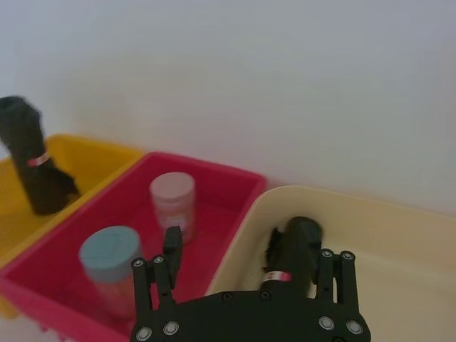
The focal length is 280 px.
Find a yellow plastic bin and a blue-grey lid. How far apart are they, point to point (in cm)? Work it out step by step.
Yellow plastic bin: at (95, 162), depth ≈ 44.4 cm
Blue-grey lid: at (108, 252), depth ≈ 23.9 cm
Offset across the image ≈ 13.8 cm
Depth offset = 44.4 - 23.9 = 20.5 cm
Straight-line distance = √(offset across the image² + depth offset²) = √(13.8² + 20.5²) = 24.7 cm
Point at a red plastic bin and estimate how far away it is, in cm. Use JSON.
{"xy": [45, 281], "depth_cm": 27.3}
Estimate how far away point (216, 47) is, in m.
0.313
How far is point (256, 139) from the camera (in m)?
0.357
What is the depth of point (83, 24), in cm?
36.0
